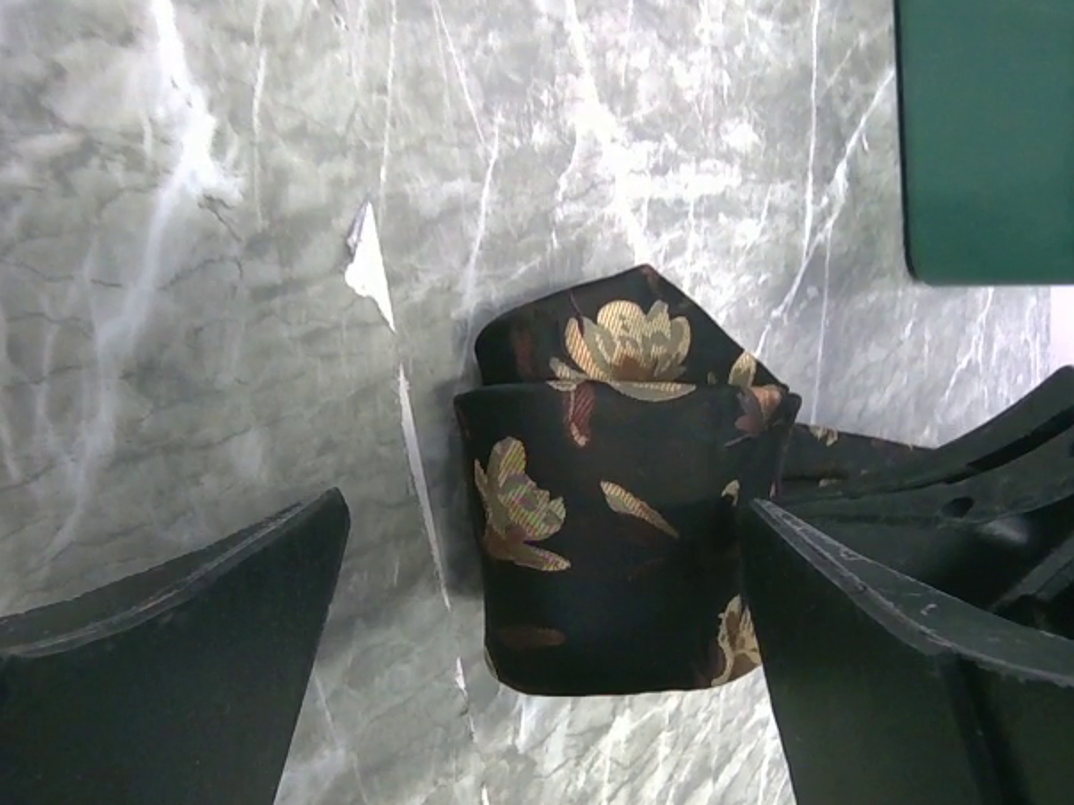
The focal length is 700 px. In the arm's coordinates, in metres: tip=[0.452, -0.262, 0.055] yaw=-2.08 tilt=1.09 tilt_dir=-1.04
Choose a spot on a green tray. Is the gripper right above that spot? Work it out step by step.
Green tray: at (1017, 89)
Going straight down, the gripper lands at: (533, 512)
Gap right in the picture ≈ 0.248 m
Gap up in the picture ≈ 0.166 m
Picture right, in the arm's axes = (cos(yaw), sin(yaw)) = (cos(-2.08), sin(-2.08)) = (-0.487, -0.873)
Picture up, in the arm's axes = (-sin(yaw), cos(yaw)) = (0.873, -0.487)
Move = gap right × picture right + gap up × picture up = 0.248 × (-0.487, -0.873) + 0.166 × (0.873, -0.487) = (0.024, -0.297) m
Goal = tip + move = (0.452, -0.262) + (0.024, -0.297) = (0.476, -0.559) m
Distance to move = √(0.024² + (-0.297)²) = 0.298 m
Lined up (within 0.02 m)? 0.298 ≥ 0.02, so no
